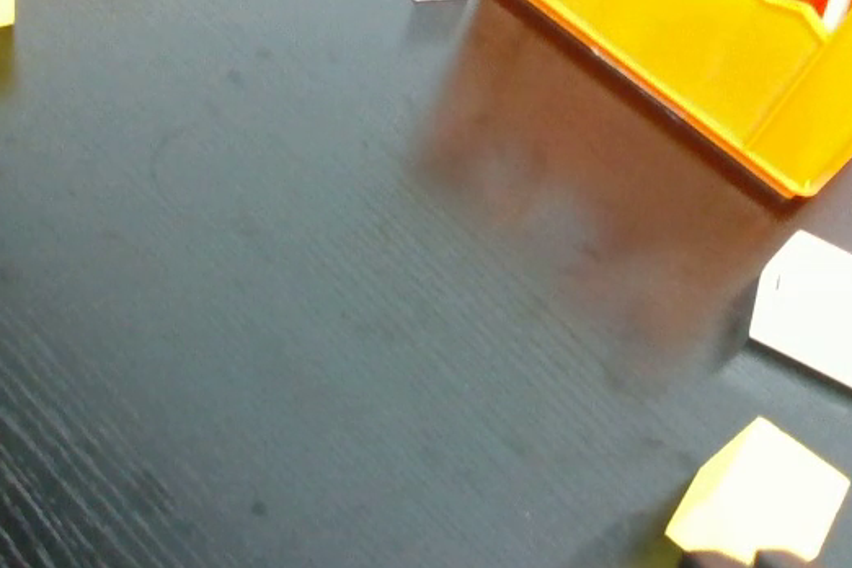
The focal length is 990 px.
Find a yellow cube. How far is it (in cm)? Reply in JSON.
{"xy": [766, 492], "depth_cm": 31.3}
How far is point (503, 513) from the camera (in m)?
0.327
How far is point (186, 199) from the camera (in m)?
0.369
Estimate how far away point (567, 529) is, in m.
0.329
